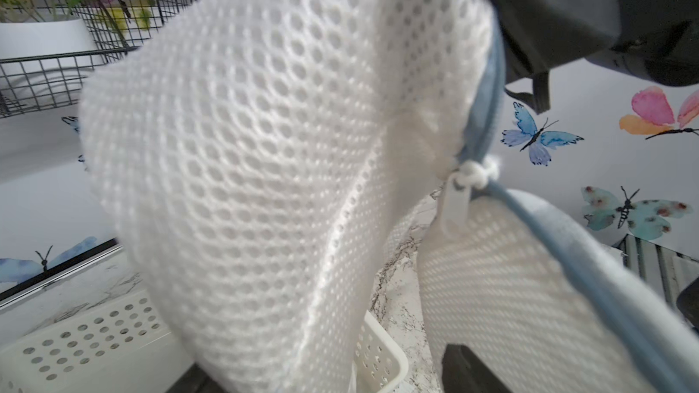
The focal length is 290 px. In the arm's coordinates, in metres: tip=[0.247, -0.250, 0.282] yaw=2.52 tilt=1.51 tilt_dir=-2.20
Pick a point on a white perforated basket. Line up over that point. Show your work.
White perforated basket: pixel (67, 386)
Going straight down, the gripper lands at: (337, 357)
Gap right in the picture ≈ -0.297 m
Gap up in the picture ≈ 0.122 m (measured in the arm's xy plane; from this camera angle, the point appears below the landing spot)
Picture right, in the arm's axes = (cos(yaw), sin(yaw)) = (cos(2.52), sin(2.52)) = (-0.813, 0.582)
Picture up, in the arm's axes = (-sin(yaw), cos(yaw)) = (-0.582, -0.813)
Move = gap right · picture right + gap up · picture up = -0.297 · (-0.813, 0.582) + 0.122 · (-0.582, -0.813) = (0.170, -0.272) m
Goal = tip + move = (0.247, -0.250) + (0.170, -0.272) = (0.417, -0.522) m
Distance to move = √(0.170² + (-0.272)²) = 0.321 m
Lined up before moving (within 0.02 m)? 0.321 ≥ 0.02, so no
